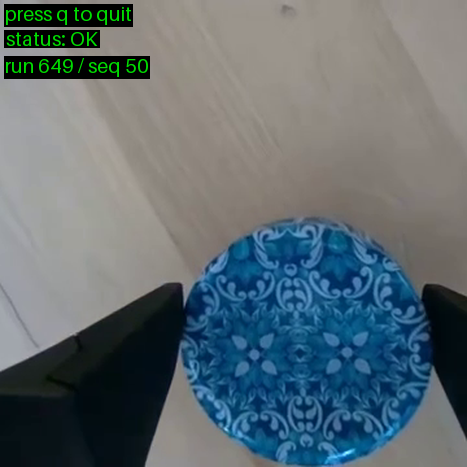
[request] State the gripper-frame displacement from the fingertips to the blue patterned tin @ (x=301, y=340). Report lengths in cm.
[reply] left: 0, down: 0, back: 1
